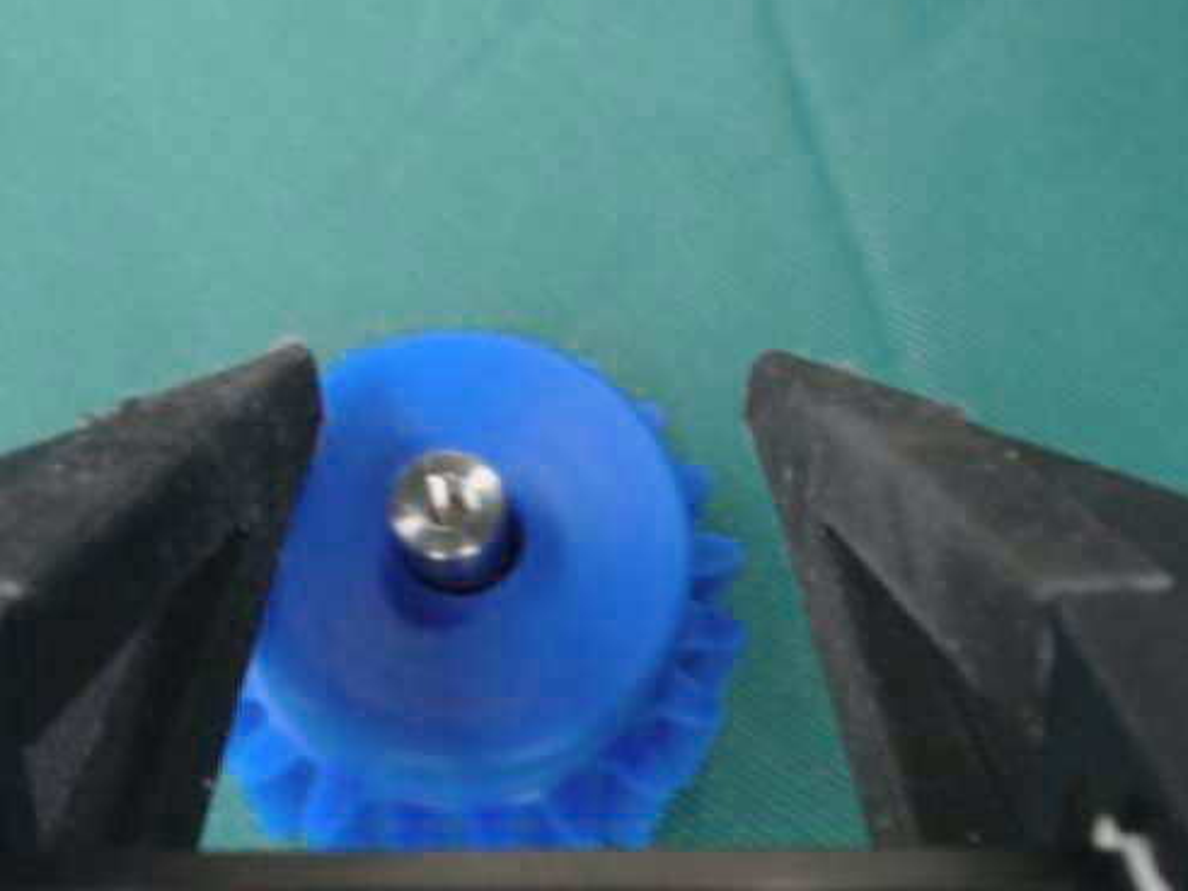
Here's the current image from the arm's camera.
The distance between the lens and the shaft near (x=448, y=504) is 164 mm.
